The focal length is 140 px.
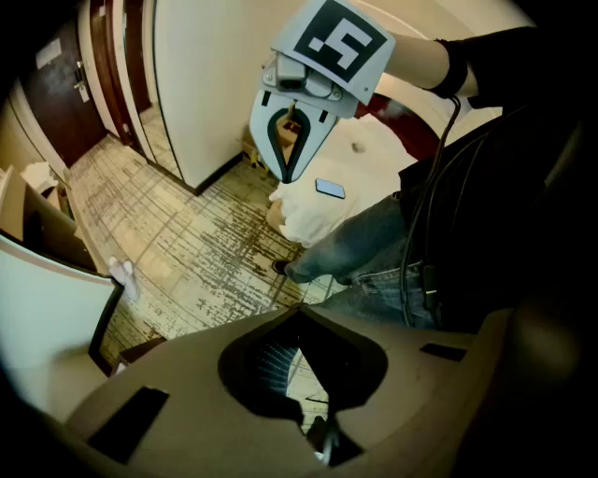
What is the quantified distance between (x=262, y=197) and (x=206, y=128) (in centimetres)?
67.4

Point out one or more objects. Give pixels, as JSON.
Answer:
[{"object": "phone", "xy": [328, 189]}]

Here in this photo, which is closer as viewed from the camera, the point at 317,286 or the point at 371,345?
the point at 371,345

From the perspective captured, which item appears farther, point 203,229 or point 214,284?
point 203,229

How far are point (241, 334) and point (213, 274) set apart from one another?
3.217ft

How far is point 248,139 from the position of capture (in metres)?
1.10

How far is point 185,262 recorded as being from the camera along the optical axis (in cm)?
83.9

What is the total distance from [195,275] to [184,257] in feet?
0.53

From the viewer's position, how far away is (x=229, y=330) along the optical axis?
74 millimetres

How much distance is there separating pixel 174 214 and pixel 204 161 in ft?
1.57

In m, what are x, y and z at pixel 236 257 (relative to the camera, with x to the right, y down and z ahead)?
(-0.407, 0.135, 0.961)

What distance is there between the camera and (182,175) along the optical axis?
2.811 ft

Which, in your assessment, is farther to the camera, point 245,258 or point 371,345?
point 245,258

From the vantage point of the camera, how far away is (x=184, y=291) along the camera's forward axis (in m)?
0.77

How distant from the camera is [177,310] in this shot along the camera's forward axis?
71.2cm

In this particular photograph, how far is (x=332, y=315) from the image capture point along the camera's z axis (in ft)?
0.30

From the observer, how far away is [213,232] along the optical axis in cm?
96.8

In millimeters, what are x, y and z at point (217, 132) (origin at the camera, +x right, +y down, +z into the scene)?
(-550, -762, 798)
